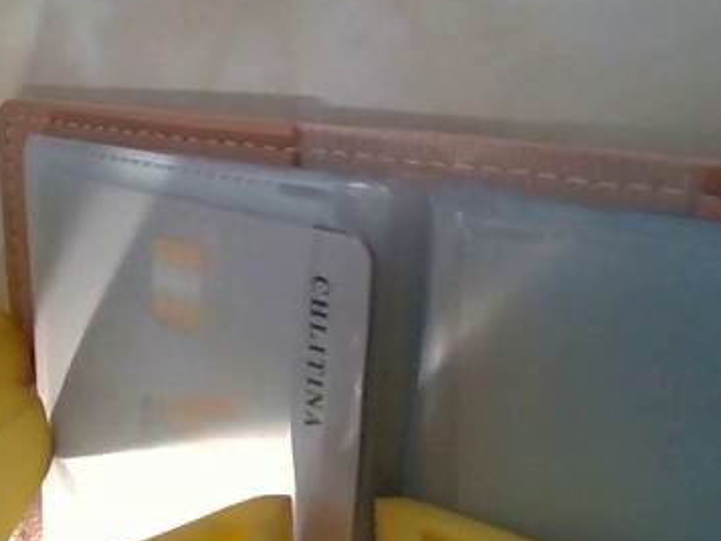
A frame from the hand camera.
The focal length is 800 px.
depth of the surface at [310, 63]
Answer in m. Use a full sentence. Measured from the camera, the surface at [310, 63] is 0.093 meters away.
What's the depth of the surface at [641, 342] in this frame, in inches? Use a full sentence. Measured from the camera, the surface at [641, 342] is 3.1 inches away.
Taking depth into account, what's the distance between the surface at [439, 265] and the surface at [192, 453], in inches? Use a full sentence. The surface at [439, 265] and the surface at [192, 453] are 1.7 inches apart.
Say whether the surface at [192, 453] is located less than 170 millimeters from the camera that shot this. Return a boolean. true
